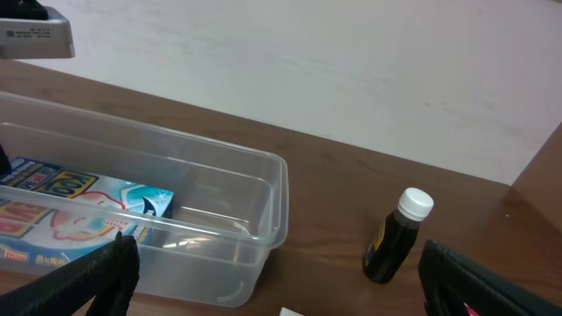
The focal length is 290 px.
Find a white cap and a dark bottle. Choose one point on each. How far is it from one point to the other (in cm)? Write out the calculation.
White cap: pixel (416, 201), depth ≈ 27.8 cm
Dark bottle: pixel (391, 245), depth ≈ 29.6 cm
Offset across the image ≈ 5.2 cm
Depth offset = 29.6 - 27.8 = 1.8 cm
Distance = sqrt(offset across the image^2 + depth offset^2) = sqrt(5.2^2 + 1.8^2) = 5.5 cm
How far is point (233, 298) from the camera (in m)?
0.245
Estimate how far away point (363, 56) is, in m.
0.539
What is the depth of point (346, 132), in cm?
61.4
